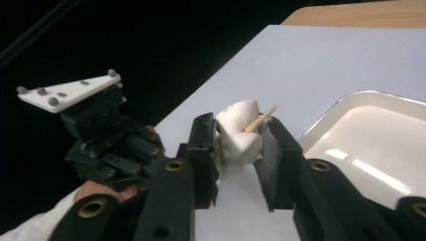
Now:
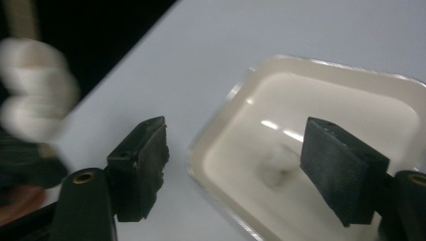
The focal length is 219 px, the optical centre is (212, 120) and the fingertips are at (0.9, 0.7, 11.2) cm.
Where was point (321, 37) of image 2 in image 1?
[414, 76]
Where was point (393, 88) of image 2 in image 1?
out of view
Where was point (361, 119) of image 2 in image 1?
out of view
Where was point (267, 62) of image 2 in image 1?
[355, 95]
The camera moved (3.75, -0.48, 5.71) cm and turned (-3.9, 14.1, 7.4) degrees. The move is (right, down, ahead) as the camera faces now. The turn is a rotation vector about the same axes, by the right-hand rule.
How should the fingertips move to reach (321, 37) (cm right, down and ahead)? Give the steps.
Same point in image 1: (414, 76)
Lens distortion: small
Without the rotation = (414, 76) rotated by (3.9, -14.1, -7.4) degrees = (327, 50)
Shift in y = 50 - 37 = 13 px
Pixels from centre = 50 - 120 = -70 px
Depth = (focal length · move down - pixels from centre · move ahead) / shift = (219 · (-0.48) - (-70) · 5.71) / 13 = (-105.12 - (-399.7)) / 13 = 294.58 / 13 = 22.7 cm
Right of the camera = (x - centre x) · depth / focal length = (321 - 212) · 22.7 / 219 = 11.3 cm
Down from the camera = (y - centre y) · depth / focal length = (37 - 120) · 22.7 / 219 = -8.6 cm
Offset = (right, down, depth) - fingertips = (11.3, -8.6, 22.7) - (0.9, 0.7, 11.2) = (10.4, -9.3, 11.5) cm
Is that point where the fingertips would close? no
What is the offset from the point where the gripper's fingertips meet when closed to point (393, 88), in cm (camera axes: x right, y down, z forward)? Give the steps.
Same point in image 1: out of view, so can't triangulate
Estimated depth ≈ 16.0 cm
Right of the camera ≈ 13.4 cm
Down from the camera ≈ -2.3 cm
Offset = (right, down, depth) - fingertips = (13.4, -2.3, 16.0) - (0.9, 0.7, 11.2) = (12.5, -3.0, 4.8) cm
Is that point where the fingertips would close? no
